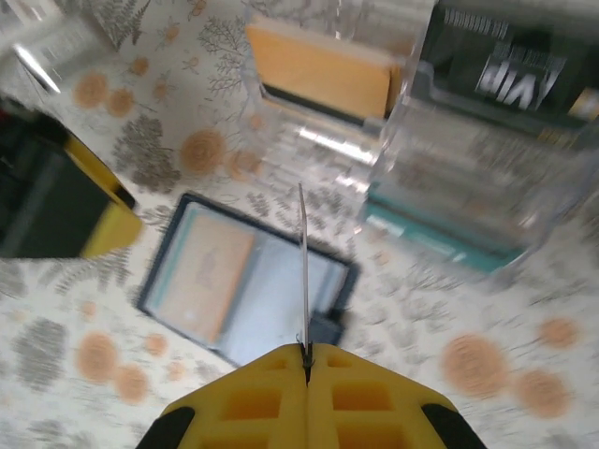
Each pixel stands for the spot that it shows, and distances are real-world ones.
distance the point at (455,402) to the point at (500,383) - 3 centimetres
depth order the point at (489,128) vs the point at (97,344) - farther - The point at (97,344)
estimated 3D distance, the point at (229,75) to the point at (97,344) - 26 centimetres
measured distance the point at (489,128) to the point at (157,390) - 29 centimetres
